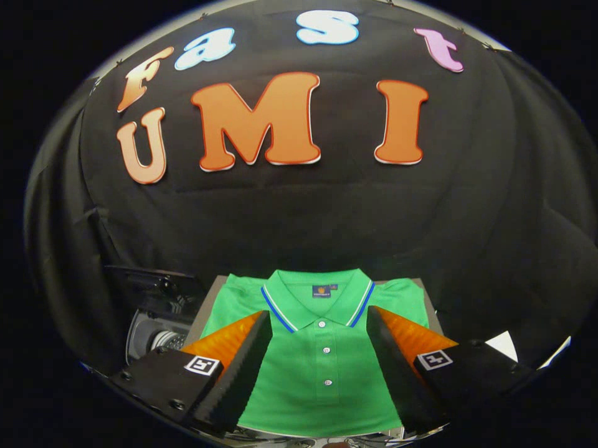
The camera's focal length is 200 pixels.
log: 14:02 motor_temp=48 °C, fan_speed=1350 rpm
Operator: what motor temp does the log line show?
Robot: 48 °C
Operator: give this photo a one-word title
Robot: laundry
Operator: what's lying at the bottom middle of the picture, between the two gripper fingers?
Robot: a green polo shirt
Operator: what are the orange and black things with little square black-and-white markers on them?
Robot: they're the fingers of the gripper.
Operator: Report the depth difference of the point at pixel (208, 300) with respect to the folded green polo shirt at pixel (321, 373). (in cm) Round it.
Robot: ~13 cm
